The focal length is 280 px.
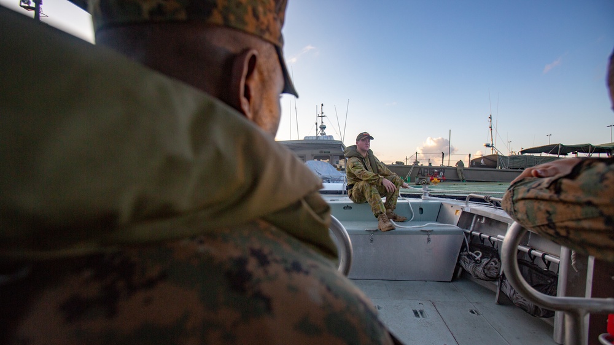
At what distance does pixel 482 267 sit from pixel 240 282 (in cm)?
309

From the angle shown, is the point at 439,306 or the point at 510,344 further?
the point at 439,306

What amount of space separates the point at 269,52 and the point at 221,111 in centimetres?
27

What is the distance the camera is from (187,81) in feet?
1.58

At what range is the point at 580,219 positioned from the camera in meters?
0.64

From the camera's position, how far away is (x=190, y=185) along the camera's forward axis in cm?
31

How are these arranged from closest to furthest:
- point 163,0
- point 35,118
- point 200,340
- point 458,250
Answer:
point 35,118, point 200,340, point 163,0, point 458,250

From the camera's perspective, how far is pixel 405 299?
2.82m

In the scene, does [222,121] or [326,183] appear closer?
[222,121]

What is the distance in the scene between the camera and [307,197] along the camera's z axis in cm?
48

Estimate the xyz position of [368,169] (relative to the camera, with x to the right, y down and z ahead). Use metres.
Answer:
(0.91, -0.05, 4.18)

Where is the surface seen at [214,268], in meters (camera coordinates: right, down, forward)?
(-0.12, 0.13, 0.38)

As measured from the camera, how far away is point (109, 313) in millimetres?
328

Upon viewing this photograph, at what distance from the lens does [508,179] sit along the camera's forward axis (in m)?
12.0

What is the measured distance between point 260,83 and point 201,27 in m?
0.13

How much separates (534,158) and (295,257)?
17360mm

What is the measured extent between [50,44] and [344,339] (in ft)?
1.53

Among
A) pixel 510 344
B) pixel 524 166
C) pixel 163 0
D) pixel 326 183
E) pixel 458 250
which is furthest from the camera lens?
pixel 524 166

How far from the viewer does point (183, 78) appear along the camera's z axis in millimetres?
481

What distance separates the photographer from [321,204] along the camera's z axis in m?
0.49

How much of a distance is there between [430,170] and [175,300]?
43.1ft

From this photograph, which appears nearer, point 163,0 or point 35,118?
point 35,118

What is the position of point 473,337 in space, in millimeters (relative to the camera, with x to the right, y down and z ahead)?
(1288, 1274, 2197)
